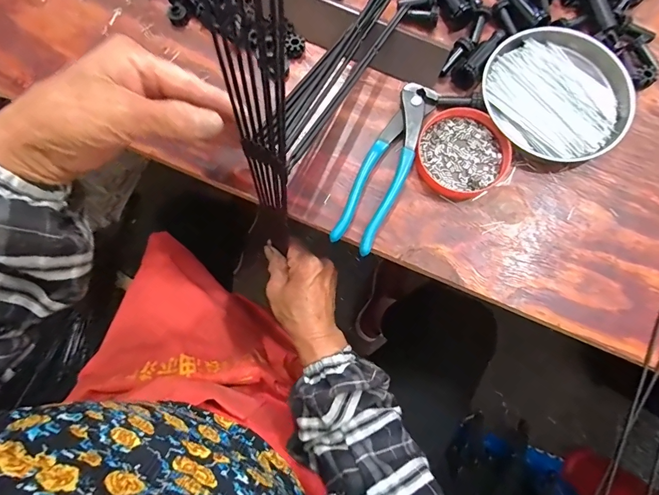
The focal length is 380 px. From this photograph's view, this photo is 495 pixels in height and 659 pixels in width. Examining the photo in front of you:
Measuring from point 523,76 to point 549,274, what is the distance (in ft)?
0.620

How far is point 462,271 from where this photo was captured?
12.85 inches

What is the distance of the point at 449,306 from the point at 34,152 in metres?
0.743

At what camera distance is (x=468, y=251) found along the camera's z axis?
0.328 m

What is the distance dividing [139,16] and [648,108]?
0.512m

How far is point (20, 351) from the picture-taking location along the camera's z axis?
298mm

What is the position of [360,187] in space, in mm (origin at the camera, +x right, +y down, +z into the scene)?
(28, -53, 331)

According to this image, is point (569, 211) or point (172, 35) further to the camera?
point (172, 35)

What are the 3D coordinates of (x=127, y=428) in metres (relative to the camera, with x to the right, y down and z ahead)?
(-0.129, 0.116, 0.241)

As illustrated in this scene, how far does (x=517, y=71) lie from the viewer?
0.359 m

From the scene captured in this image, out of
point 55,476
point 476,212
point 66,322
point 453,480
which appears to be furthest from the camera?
point 66,322

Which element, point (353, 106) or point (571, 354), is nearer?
point (353, 106)

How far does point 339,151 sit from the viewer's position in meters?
0.351

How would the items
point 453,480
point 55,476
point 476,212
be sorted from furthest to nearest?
point 453,480 → point 476,212 → point 55,476

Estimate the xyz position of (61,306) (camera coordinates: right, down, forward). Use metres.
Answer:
(-0.221, 0.048, 0.309)

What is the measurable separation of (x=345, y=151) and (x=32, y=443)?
30.1 centimetres

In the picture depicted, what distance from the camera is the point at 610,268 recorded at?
1.068 feet

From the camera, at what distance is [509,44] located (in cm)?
36.1

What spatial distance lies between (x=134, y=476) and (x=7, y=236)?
6.47 inches

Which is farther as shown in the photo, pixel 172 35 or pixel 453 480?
pixel 453 480

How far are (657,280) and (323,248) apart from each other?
0.832 m

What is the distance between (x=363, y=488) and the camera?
11.54 inches

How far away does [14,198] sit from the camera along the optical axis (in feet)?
0.767
